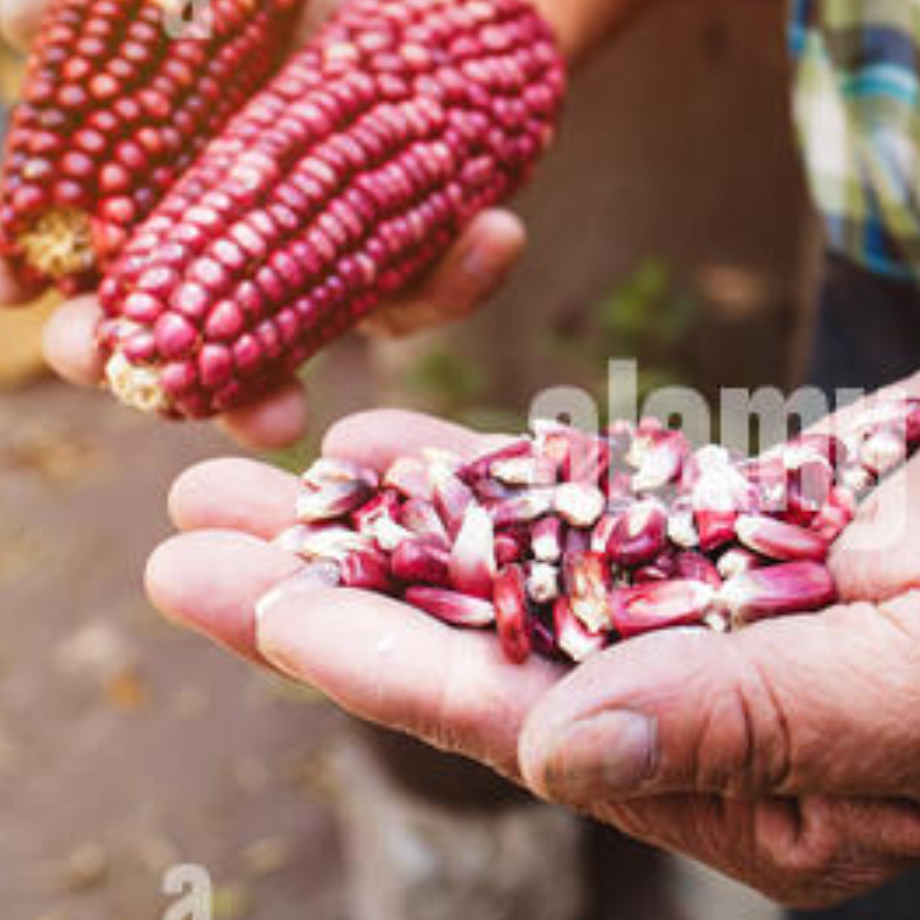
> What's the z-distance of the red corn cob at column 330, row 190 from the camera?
Approximately 38.2 centimetres
